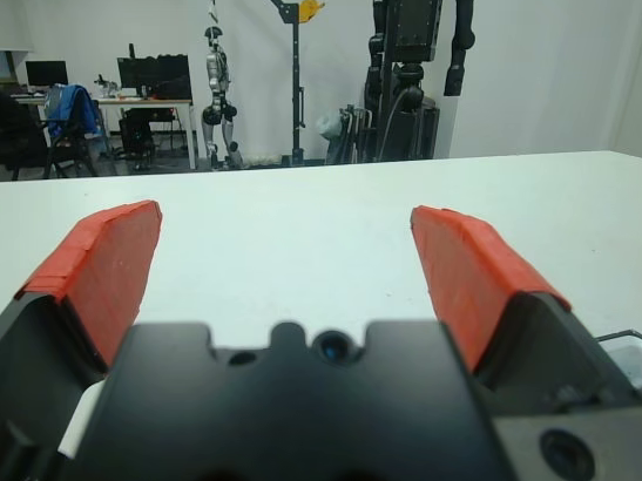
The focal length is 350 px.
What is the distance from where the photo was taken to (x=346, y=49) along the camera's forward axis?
8.930 feet

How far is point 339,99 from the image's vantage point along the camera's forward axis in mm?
2842

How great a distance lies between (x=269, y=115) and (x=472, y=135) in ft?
4.834

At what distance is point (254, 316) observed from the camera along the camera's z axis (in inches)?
10.83

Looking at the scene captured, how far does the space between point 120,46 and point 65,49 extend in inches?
23.09

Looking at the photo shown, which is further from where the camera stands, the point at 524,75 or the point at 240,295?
the point at 524,75

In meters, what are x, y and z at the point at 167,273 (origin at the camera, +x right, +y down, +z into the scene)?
(-0.150, 0.033, 0.331)

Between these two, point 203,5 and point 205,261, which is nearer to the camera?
point 205,261

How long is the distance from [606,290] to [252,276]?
12.29 inches

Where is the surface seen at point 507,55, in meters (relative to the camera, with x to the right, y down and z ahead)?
(1.139, -1.133, 2.282)

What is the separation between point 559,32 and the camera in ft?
7.385

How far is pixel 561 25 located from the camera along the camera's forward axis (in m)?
2.234

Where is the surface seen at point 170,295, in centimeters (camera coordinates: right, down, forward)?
(-13.1, 4.8, 29.7)

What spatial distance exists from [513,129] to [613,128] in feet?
2.194

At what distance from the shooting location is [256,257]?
37.4 centimetres

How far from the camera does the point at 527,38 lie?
7.391 feet

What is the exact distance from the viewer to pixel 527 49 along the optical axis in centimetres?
227.7

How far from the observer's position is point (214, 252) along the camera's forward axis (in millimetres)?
381

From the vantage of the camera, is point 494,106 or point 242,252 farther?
point 494,106

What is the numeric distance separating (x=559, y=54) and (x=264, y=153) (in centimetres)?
205.4

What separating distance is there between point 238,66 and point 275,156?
71.1 cm
